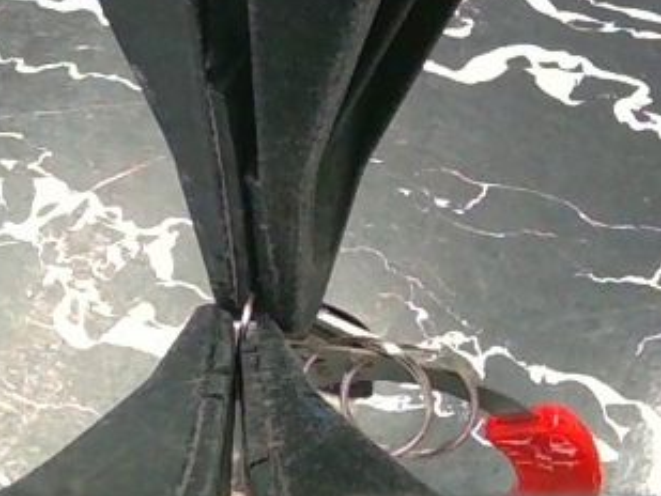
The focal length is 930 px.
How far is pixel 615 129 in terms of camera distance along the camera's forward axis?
13.56 inches

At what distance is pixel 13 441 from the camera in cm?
29.6

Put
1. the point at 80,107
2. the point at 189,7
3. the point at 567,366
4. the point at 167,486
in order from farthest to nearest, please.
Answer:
the point at 80,107, the point at 567,366, the point at 189,7, the point at 167,486

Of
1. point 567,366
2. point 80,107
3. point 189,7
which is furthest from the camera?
point 80,107

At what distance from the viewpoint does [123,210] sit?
1.107ft

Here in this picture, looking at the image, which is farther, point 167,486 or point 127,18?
point 127,18

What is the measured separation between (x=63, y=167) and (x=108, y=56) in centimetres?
5.6

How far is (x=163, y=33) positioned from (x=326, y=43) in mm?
20

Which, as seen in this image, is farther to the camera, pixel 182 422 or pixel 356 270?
pixel 356 270

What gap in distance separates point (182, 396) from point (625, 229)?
0.253m

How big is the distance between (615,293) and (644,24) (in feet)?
0.391

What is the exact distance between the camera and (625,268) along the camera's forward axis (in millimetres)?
318

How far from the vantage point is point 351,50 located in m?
0.102

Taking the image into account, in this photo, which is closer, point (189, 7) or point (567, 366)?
point (189, 7)

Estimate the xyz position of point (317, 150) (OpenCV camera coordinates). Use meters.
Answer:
(-0.002, -0.012, 0.115)

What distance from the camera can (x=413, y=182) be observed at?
13.28 inches

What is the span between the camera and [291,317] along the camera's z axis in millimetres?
143

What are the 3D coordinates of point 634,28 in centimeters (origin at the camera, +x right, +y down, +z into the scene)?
(11.7, -8.5, 36.7)

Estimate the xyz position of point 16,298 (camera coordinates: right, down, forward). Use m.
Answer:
(-0.112, 0.018, 0.322)

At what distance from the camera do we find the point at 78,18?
15.18 inches

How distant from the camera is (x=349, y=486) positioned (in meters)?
0.079

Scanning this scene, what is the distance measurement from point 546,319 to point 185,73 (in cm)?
22.3
